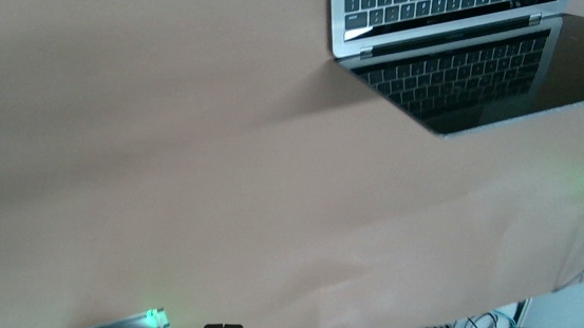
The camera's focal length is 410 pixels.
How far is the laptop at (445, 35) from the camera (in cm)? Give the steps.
Actual span ≈ 24.6 cm
Endpoints: (332, 35), (559, 35)
Apparent span = 559 − 332 = 227 px
Distance from the camera = focal length × actual span / apparent span = 410 × 24.6 / 227 = 44.4 cm
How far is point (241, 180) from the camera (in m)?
0.528
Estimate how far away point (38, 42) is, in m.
0.390
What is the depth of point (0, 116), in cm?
41.8
